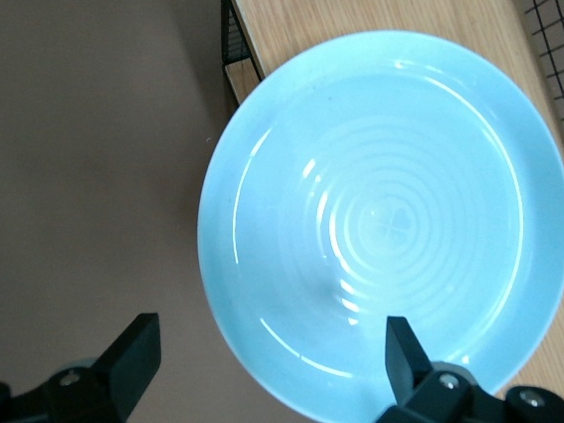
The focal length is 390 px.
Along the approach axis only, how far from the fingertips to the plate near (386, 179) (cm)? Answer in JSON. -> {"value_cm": 2.4}
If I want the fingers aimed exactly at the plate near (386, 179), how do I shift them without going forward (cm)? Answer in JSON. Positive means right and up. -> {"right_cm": 5.1, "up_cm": 6.0}
